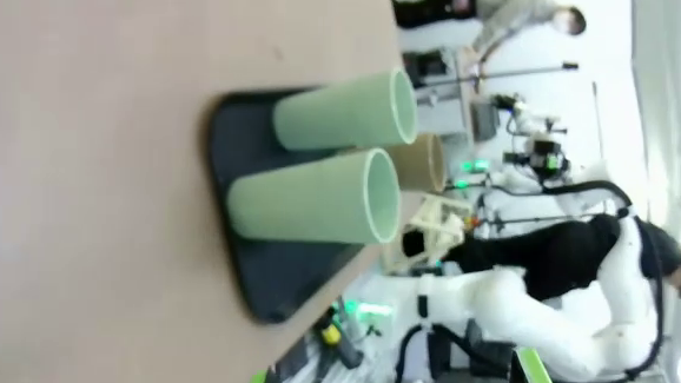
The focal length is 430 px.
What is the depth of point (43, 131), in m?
0.24
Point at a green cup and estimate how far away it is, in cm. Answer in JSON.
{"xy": [364, 111], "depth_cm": 44.8}
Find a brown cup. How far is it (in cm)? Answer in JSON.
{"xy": [420, 160], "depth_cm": 57.4}
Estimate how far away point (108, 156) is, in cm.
29.4
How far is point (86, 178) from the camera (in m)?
0.27
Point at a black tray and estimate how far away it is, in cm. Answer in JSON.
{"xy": [281, 275], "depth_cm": 50.5}
